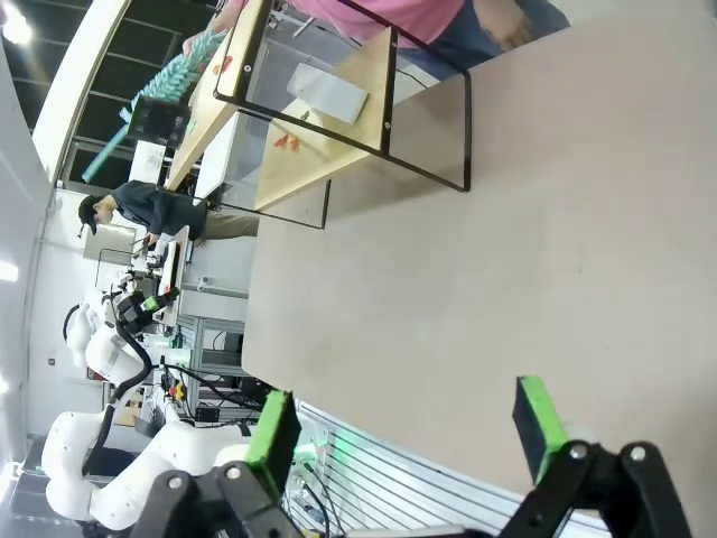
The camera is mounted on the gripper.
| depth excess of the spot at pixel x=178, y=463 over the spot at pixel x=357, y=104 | 10.3 in. |
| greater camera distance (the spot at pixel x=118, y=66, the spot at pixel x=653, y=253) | The spot at pixel x=118, y=66. |
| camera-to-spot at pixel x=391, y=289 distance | 25.6 in. |
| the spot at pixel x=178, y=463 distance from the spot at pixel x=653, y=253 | 36.5 in. |
